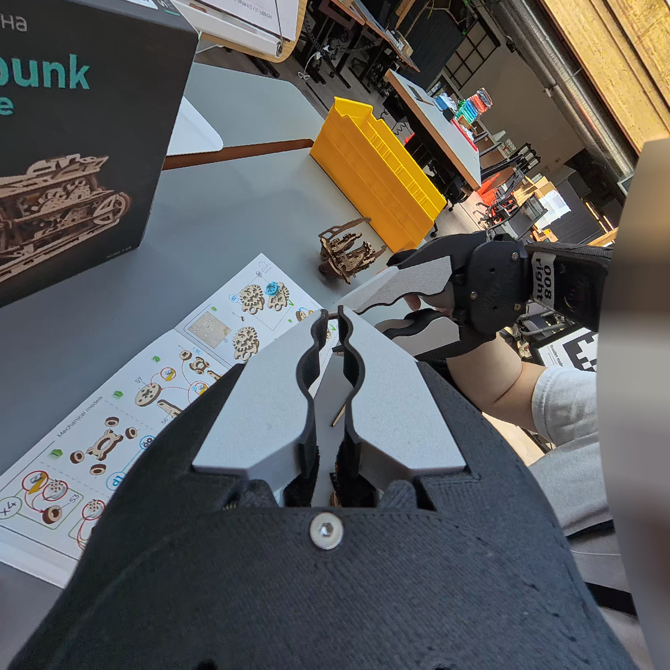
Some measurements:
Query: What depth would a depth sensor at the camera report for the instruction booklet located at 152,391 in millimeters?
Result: Around 194 millimetres.
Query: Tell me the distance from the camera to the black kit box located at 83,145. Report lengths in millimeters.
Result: Around 136 millimetres.
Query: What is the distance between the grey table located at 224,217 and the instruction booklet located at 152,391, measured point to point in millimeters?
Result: Around 228 millimetres.
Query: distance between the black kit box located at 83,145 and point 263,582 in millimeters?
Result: Around 194 millimetres.
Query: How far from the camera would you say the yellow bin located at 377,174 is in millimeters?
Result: Around 523 millimetres.
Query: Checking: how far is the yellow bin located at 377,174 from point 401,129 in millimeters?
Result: Around 2559 millimetres.
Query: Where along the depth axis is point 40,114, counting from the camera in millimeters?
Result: Around 112 millimetres.
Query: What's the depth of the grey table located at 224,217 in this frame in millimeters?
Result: Around 336 millimetres.
